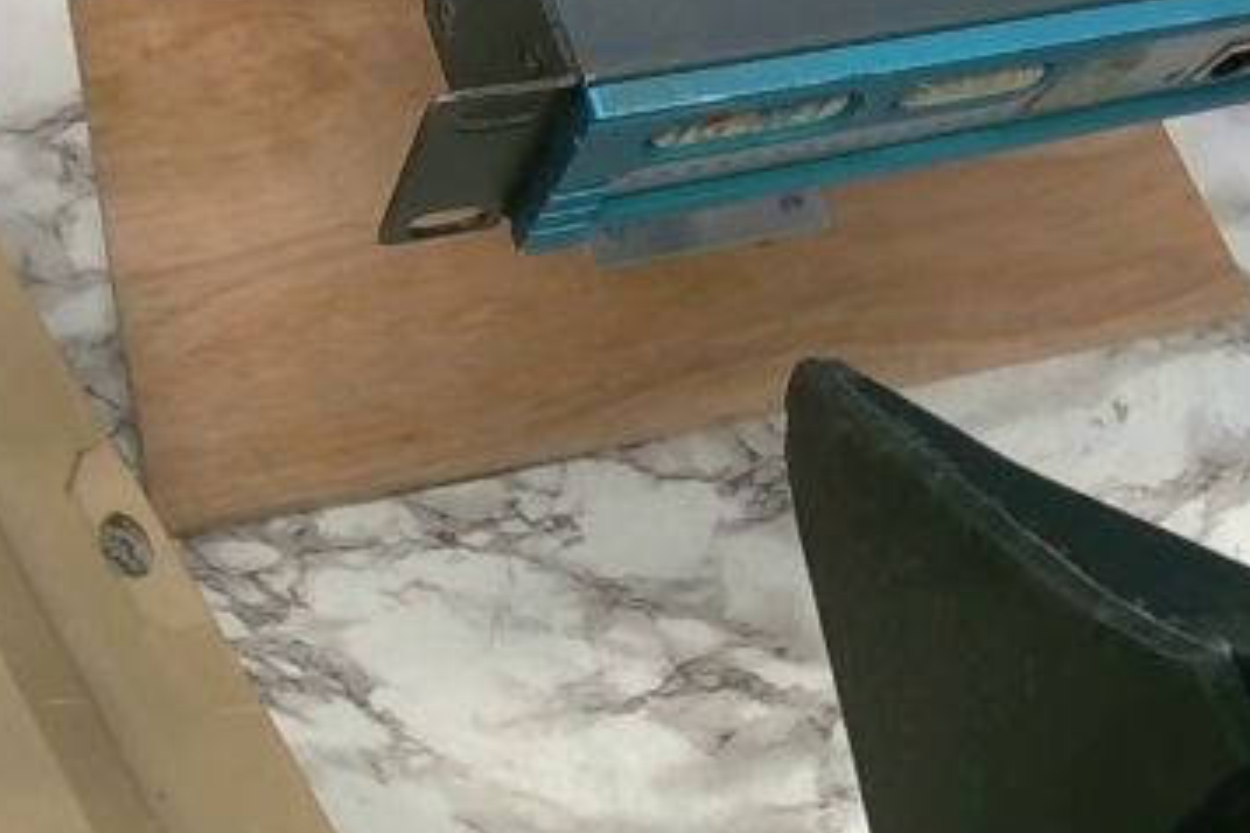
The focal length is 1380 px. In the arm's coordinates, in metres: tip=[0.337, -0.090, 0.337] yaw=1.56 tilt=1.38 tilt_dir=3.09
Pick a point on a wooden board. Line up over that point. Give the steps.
Wooden board: pixel (323, 365)
Where the gripper would land: (254, 770)
Offset right in the picture ≈ 0.016 m
Offset up in the picture ≈ 0.130 m
Picture right, in the arm's axes = (cos(yaw), sin(yaw)) = (cos(1.56), sin(1.56)) = (0.011, 1.000)
Picture up, in the arm's axes = (-sin(yaw), cos(yaw)) = (-1.000, 0.011)
Move = offset right × picture right + offset up × picture up = 0.016 × (0.011, 1.000) + 0.130 × (-1.000, 0.011) = (-0.130, 0.017) m
Goal = tip + move = (0.337, -0.090) + (-0.130, 0.017) = (0.207, -0.073) m
Length of the move = √((-0.130)² + 0.017²) = 0.131 m
Lined up to begin with (within 0.02 m)? 0.131 ≥ 0.02, so no
